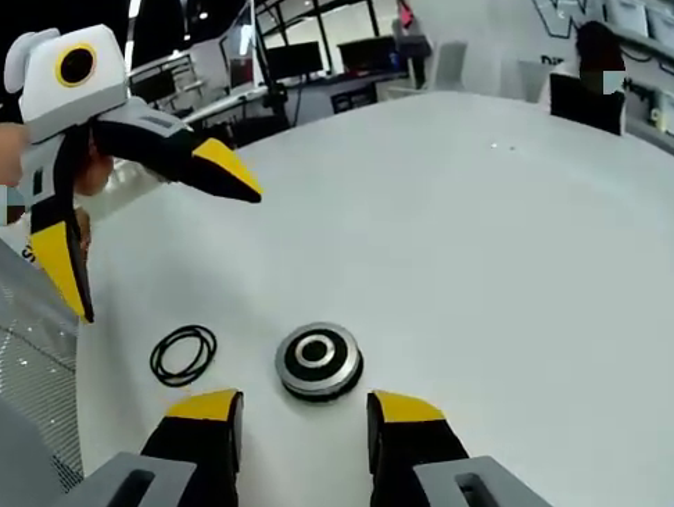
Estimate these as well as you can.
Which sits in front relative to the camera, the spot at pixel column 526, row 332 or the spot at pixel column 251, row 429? the spot at pixel column 251, row 429
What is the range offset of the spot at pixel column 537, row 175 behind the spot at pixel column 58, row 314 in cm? 10.2 cm
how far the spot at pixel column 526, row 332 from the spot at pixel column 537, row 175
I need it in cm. 25.0 cm
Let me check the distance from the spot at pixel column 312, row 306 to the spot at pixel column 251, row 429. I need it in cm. 9.0 cm
